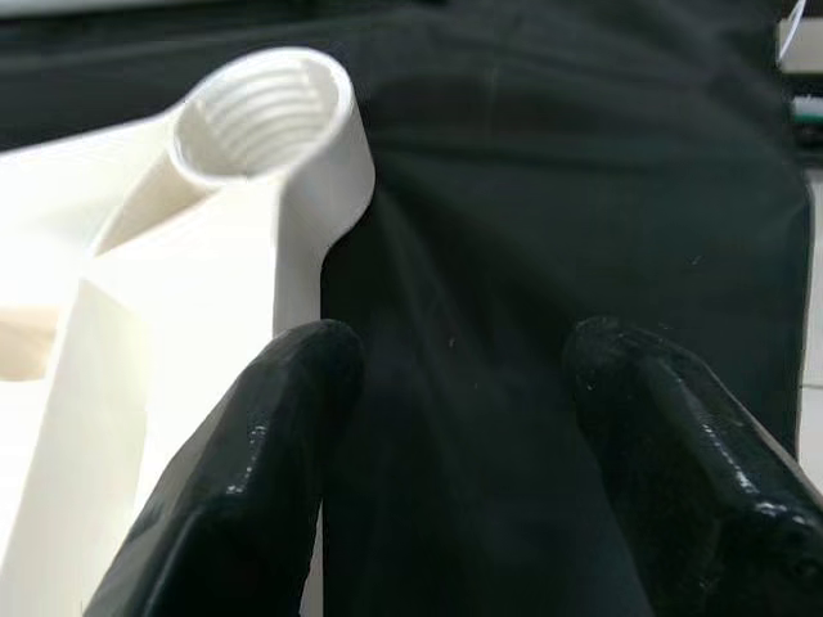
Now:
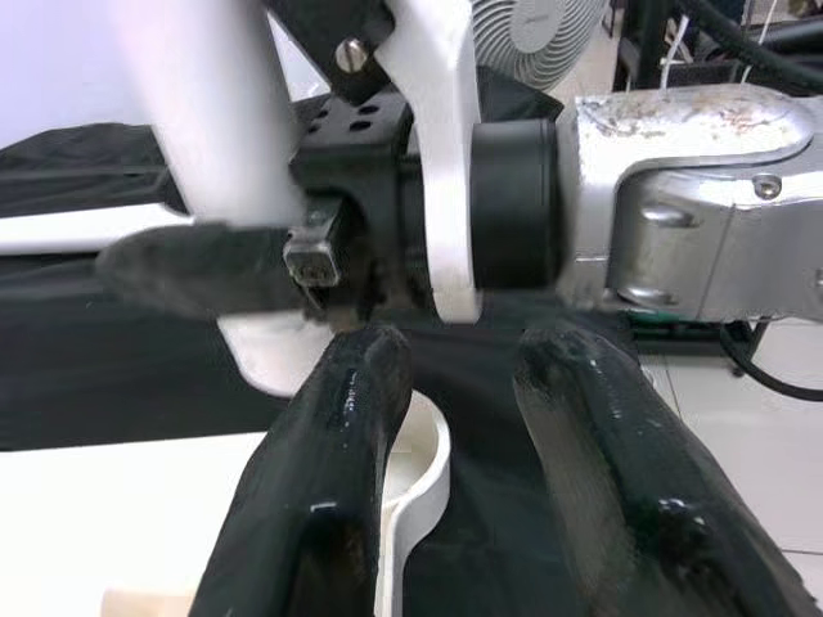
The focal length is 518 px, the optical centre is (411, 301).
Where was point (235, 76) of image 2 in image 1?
out of view
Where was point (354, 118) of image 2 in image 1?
out of view
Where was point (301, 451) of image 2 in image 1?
on the gripper
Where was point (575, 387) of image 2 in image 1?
on the gripper
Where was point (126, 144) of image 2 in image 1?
out of view
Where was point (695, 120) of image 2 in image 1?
out of view
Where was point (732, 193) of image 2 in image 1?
out of view
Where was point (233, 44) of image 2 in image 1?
out of view
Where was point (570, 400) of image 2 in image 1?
on the gripper
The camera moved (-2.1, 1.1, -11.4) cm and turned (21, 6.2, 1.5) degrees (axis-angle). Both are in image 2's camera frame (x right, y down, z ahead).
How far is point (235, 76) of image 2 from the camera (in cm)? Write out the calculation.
Same point in image 1: out of view, so can't triangulate
Estimated depth ≈ 12.3 cm
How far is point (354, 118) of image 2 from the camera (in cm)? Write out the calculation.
Same point in image 1: out of view, so can't triangulate
Estimated depth ≈ 13.0 cm
